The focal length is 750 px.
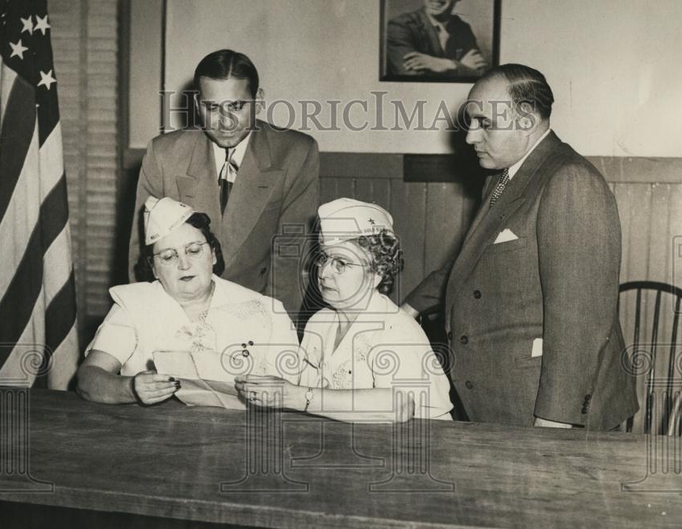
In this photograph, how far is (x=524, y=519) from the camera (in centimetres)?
152

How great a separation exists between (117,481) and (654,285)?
2740mm

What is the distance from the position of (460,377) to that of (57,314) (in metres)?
1.76

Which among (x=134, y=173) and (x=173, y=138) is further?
(x=134, y=173)

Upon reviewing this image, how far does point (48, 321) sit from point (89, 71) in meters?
1.48

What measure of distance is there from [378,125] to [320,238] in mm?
1914

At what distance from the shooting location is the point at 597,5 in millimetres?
3618

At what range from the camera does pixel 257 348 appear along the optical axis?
224cm

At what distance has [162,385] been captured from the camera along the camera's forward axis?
2096mm

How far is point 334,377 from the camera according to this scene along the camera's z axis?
2156 millimetres

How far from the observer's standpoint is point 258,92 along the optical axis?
2.74m

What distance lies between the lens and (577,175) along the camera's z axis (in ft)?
7.09

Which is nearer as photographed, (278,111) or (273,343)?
(273,343)

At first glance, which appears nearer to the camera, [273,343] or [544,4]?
[273,343]

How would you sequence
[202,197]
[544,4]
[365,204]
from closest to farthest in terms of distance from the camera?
1. [365,204]
2. [202,197]
3. [544,4]

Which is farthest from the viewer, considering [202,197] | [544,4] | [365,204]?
[544,4]

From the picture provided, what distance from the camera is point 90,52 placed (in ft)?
12.9

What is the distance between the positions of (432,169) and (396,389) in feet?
6.55

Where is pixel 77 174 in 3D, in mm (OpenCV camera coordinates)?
(-1400, -477, 3999)

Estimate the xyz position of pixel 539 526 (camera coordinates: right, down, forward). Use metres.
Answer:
(0.39, 0.52, 1.49)

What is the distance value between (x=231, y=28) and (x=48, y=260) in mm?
1516

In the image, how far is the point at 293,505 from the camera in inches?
62.0

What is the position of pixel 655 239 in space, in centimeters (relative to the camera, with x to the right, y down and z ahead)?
(158, -13, 380)
